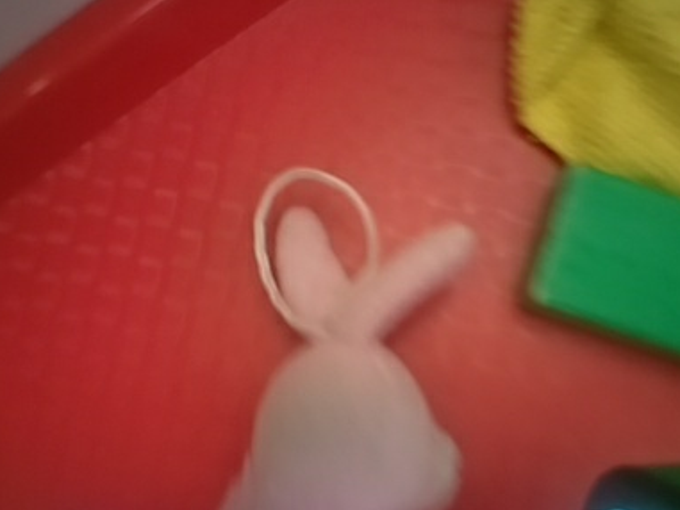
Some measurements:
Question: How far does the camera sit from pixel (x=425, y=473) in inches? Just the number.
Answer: 3.8

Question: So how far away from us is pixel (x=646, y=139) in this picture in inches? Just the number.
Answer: 4.7

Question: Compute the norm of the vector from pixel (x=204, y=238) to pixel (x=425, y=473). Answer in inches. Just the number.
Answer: 2.9

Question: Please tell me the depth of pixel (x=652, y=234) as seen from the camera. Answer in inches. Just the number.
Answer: 4.4

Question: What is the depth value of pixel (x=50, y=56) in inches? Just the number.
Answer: 5.4

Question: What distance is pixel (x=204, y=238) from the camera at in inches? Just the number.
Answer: 5.4

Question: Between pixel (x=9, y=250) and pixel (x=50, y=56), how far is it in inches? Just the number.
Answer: 1.8

